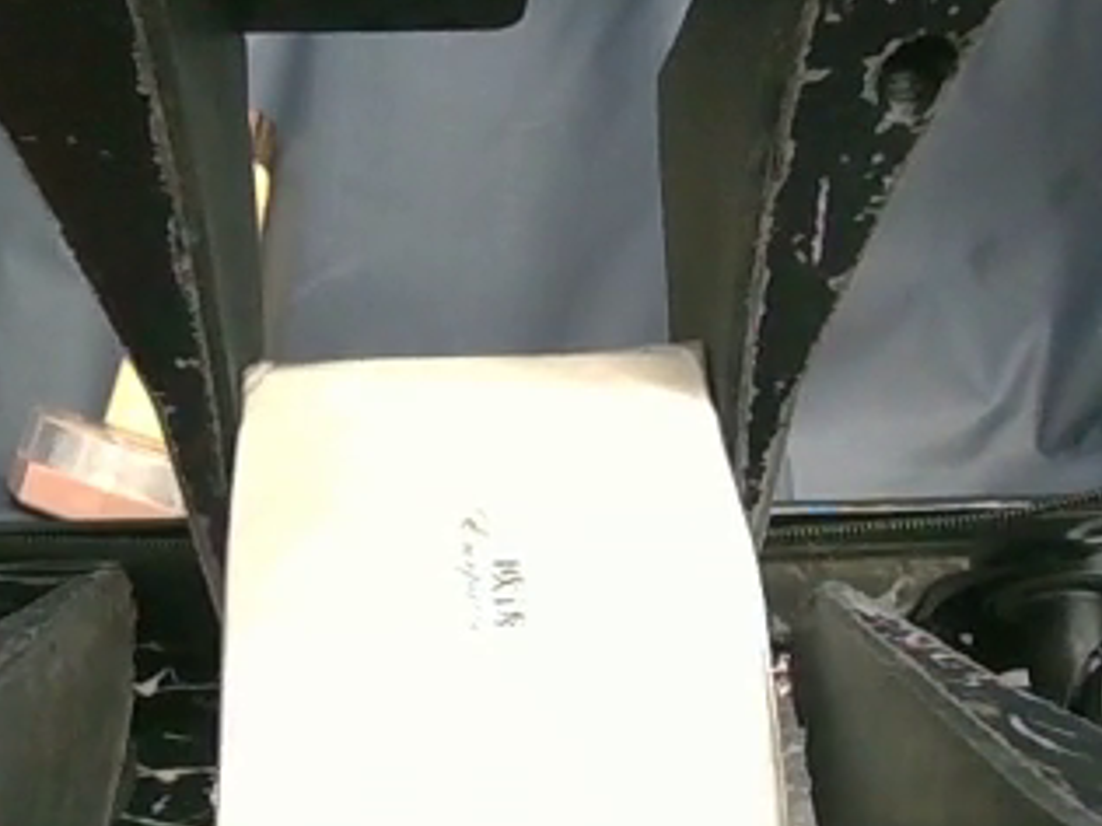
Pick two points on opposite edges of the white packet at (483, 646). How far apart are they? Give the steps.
Real size ≈ 5.4 cm
Endpoints: (226, 657), (765, 635)
Size in pixels = sqrt((765 - 226)^2 + (657 - 635)^2) = 539 px
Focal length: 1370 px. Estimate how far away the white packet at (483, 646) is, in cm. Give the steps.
Depth = focal length * real size / size in pixels = 1370 * 5.4 / 539 = 13.7 cm
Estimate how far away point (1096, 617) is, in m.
0.388
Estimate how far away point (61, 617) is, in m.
0.127
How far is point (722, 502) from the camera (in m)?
0.144
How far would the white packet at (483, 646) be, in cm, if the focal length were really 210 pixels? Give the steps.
Depth = focal length * real size / size in pixels = 210 * 5.4 / 539 = 2.1 cm
